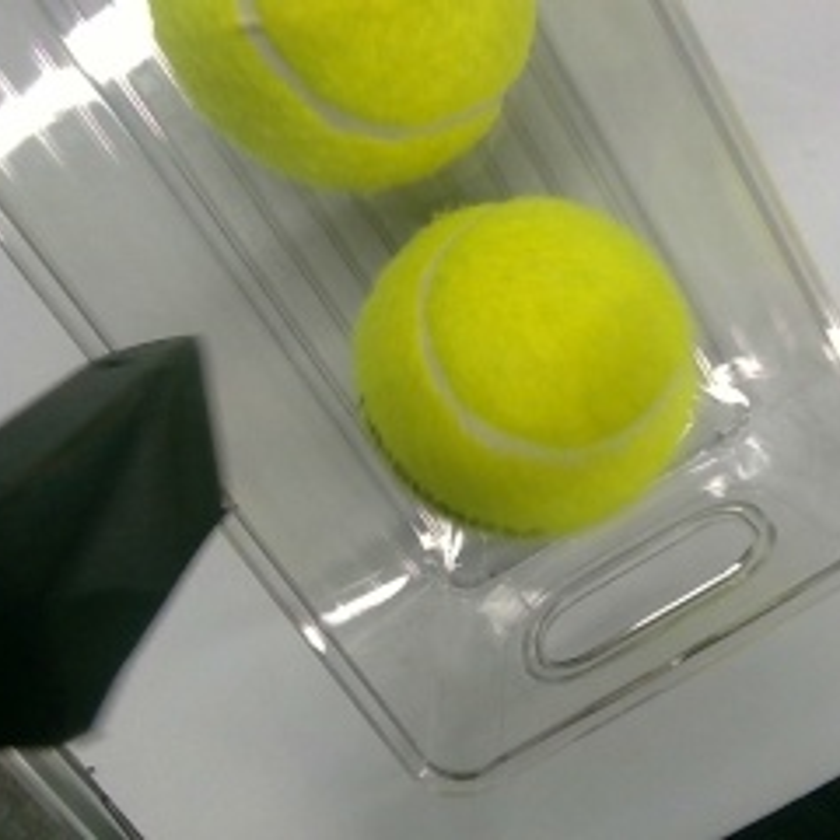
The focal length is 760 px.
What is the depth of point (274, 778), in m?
0.21
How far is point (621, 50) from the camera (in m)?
0.17
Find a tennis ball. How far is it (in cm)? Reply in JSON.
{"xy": [348, 85], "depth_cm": 11.6}
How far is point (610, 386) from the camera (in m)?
0.12
